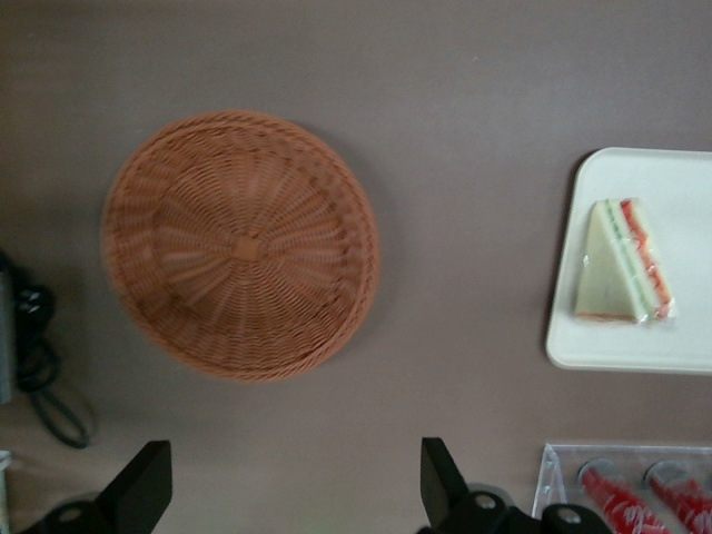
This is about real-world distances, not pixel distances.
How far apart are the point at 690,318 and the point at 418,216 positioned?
365 millimetres

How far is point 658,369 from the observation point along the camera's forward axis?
1.809ft

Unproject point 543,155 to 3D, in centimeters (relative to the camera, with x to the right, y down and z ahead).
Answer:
(20.6, -13.1, 47.9)

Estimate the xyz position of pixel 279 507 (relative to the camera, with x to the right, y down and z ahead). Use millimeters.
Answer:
(-114, 338, 616)

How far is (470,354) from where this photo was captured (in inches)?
21.57

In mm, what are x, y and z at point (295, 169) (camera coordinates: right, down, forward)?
(-69, -111, 465)

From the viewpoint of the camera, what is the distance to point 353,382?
0.559 metres

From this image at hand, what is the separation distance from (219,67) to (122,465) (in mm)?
538

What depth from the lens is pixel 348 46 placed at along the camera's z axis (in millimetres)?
447

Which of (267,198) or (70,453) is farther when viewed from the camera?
(70,453)

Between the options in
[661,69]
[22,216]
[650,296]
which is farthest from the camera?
[22,216]

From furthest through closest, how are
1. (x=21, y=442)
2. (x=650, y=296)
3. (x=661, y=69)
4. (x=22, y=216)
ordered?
(x=21, y=442) > (x=22, y=216) > (x=661, y=69) > (x=650, y=296)

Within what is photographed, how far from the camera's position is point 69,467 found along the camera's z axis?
0.598 m

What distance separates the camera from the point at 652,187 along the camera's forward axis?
0.486 m

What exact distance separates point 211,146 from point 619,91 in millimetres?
437

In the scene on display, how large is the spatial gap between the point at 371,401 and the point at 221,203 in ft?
1.019

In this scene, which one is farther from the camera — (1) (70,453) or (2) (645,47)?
(1) (70,453)

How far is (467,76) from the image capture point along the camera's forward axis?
456mm

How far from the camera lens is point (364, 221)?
440mm

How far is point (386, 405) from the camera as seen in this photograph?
569 mm

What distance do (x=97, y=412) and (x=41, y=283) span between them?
0.185m

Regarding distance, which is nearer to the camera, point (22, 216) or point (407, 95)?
point (407, 95)

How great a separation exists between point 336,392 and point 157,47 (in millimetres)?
446
